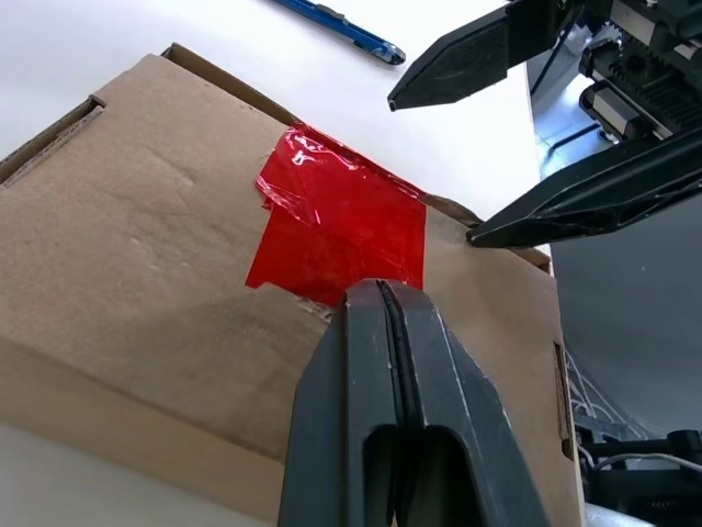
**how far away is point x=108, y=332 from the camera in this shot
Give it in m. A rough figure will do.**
0.08

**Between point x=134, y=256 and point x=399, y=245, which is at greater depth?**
point x=399, y=245

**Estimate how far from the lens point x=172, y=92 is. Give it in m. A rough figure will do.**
0.12

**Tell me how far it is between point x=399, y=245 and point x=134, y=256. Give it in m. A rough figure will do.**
0.07

